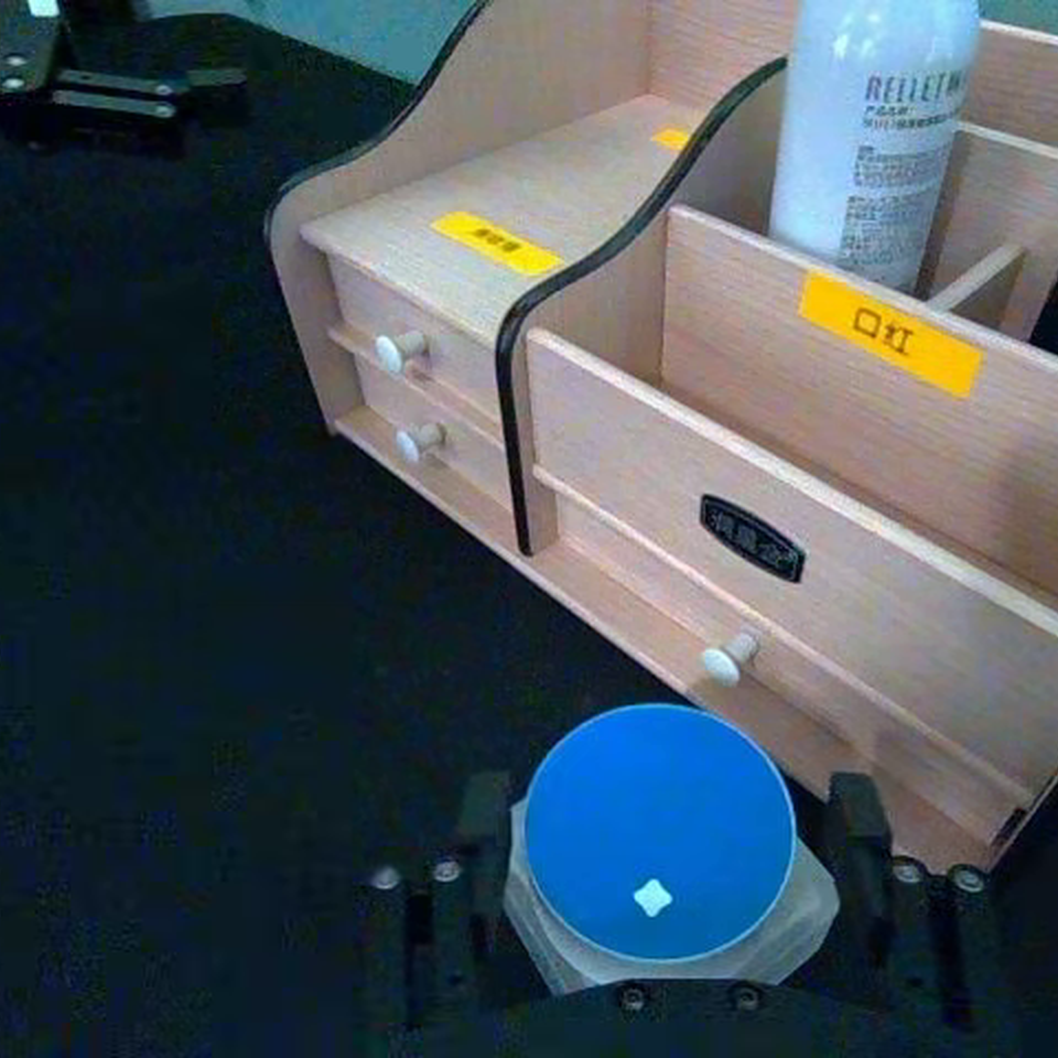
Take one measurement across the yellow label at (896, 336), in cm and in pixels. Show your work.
Physical size ≈ 5.0 cm
Opposite edges: (803, 289), (976, 378)
Size in the image = √((976 − 803)² + (378 − 289)²) = 195 px
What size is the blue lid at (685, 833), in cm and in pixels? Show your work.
Physical size ≈ 5.2 cm
Opposite edges: (525, 833), (794, 833)
Size in the image = 794 − 525 = 269 px
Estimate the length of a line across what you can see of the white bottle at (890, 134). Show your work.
Physical size ≈ 4.2 cm
Opposite edges: (785, 113), (952, 147)
Size in the image = √((952 − 785)² + (147 − 113)²) = 170 px
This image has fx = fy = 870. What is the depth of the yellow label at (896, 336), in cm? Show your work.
Depth = focal length × physical size ÷ size in the image = 870 × 5.0 ÷ 195 = 22.3 cm
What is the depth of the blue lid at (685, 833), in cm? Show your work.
Depth = focal length × physical size ÷ size in the image = 870 × 5.2 ÷ 269 = 16.8 cm
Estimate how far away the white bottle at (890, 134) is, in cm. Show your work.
Depth = focal length × physical size ÷ size in the image = 870 × 4.2 ÷ 170 = 21.5 cm
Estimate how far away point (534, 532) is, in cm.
27.8
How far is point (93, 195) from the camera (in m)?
0.483
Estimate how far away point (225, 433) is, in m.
0.339
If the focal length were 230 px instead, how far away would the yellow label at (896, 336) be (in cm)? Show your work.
Depth = focal length × physical size ÷ size in the image = 230 × 5.0 ÷ 195 = 5.9 cm
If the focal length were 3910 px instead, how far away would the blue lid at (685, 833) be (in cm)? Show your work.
Depth = focal length × physical size ÷ size in the image = 3910 × 5.2 ÷ 269 = 75.6 cm
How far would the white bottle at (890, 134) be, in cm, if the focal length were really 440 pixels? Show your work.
Depth = focal length × physical size ÷ size in the image = 440 × 4.2 ÷ 170 = 10.9 cm
